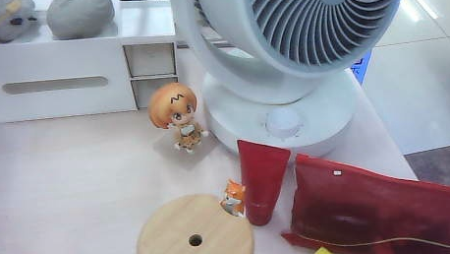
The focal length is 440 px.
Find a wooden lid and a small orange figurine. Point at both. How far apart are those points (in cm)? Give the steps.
Wooden lid: at (196, 248), depth ~ 40.0 cm
Small orange figurine: at (173, 100), depth ~ 50.1 cm
Difference in the image plane ~ 14.9 cm
Depth difference = 50.1 - 40.0 = 10.1 cm
Total distance = sqrt(difference in the image plane**2 + depth difference**2) = sqrt(14.9**2 + 10.1**2) = 18.0 cm
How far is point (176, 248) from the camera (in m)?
0.40
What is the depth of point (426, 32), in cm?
215.9
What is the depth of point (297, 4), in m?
0.41
